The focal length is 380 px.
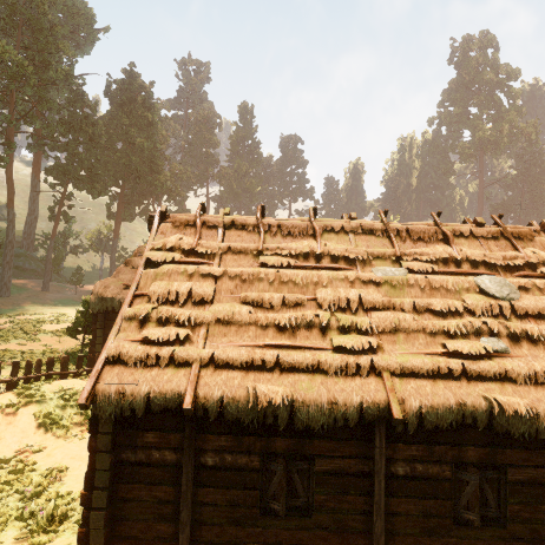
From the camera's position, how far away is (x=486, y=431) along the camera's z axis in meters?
8.35

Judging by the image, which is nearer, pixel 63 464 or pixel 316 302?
pixel 316 302

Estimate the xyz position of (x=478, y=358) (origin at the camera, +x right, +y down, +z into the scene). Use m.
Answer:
(4.58, 1.87, 8.75)

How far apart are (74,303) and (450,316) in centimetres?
4169

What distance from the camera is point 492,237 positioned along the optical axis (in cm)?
1196

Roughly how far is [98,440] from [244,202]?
70.5 meters

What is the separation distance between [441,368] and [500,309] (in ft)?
9.54

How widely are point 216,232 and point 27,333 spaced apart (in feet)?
66.0

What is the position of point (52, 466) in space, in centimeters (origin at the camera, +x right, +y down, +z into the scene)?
(-653, 570, 1137)

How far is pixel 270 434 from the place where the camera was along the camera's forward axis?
8.28 metres

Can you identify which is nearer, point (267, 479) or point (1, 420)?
point (267, 479)

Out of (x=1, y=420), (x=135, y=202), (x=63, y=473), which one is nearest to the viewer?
(x=63, y=473)

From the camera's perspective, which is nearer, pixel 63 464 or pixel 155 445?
pixel 155 445

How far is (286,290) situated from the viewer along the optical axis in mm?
10011

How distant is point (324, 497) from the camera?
827 centimetres

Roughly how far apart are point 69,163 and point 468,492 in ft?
153

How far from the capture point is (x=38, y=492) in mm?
9810

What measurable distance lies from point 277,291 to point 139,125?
46317mm

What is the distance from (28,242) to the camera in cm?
5380

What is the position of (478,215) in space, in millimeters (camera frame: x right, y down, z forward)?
(40652, -11618, 75624)

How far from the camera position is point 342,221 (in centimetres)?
1216

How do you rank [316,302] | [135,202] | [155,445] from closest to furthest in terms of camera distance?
[155,445] < [316,302] < [135,202]

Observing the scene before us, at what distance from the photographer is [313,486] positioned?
8.36 metres
